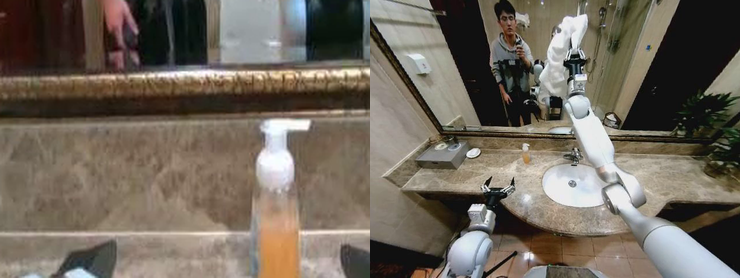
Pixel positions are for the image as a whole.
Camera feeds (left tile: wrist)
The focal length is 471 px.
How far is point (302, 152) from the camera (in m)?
0.503
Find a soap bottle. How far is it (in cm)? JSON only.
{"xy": [275, 219], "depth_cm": 41.4}
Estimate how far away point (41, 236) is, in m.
0.532
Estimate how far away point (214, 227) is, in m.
0.521
